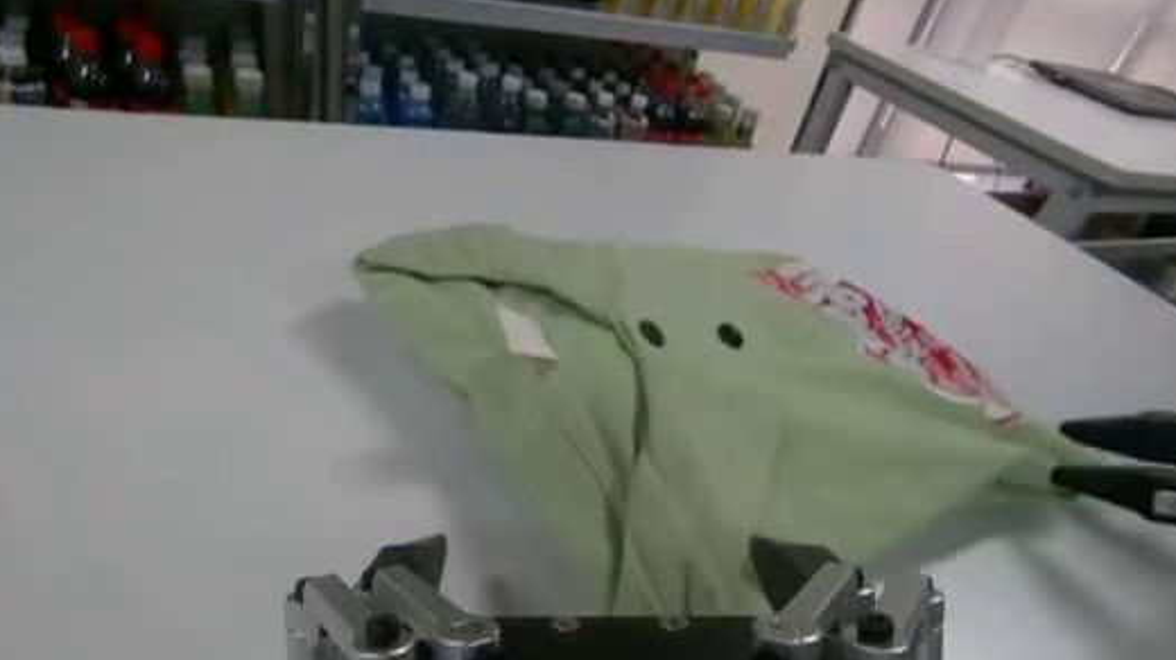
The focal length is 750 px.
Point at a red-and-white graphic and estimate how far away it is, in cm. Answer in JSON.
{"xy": [898, 340], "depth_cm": 38.6}
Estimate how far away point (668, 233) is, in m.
0.49
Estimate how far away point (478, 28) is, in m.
1.42
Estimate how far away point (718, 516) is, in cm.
25.8
